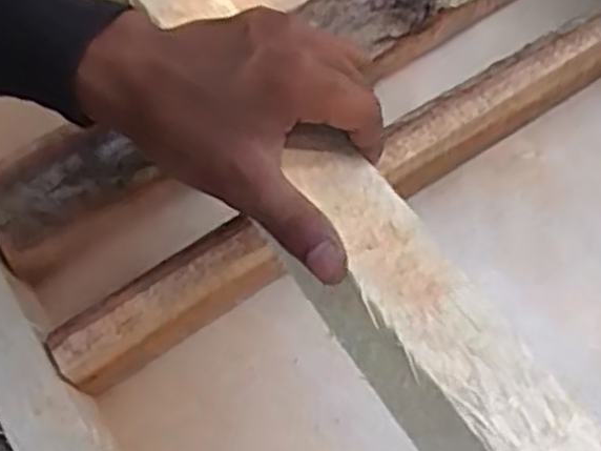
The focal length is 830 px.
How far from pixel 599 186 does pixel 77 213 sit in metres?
0.309

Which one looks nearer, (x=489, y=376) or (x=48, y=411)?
(x=489, y=376)

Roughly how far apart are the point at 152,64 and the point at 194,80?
21mm

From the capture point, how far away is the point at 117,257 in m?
0.507

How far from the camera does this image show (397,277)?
0.358m

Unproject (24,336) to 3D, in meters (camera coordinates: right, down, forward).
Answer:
(-0.143, 0.058, 0.428)

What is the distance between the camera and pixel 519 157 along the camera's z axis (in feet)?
1.721

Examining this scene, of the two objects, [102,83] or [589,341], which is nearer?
[102,83]

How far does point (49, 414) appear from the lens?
40.7 cm

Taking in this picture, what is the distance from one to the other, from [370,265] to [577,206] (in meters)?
0.195

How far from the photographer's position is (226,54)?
0.361m

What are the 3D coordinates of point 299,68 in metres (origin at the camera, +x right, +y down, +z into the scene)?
(0.000, -0.067, 0.351)

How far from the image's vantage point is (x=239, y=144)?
354mm

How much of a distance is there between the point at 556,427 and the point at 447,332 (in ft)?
0.177

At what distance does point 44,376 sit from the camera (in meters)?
0.418

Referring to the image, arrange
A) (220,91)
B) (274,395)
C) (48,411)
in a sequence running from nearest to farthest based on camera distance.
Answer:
(220,91) < (48,411) < (274,395)

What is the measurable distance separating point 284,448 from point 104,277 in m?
0.155

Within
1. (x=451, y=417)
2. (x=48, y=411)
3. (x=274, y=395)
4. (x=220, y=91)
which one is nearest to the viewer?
(x=451, y=417)

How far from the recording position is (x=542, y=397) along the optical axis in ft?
1.101

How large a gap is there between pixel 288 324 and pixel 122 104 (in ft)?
0.562

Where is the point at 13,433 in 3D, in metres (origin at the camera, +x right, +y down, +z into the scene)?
(-0.143, 0.103, 0.410)

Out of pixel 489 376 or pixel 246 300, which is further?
pixel 246 300

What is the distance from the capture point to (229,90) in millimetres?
354
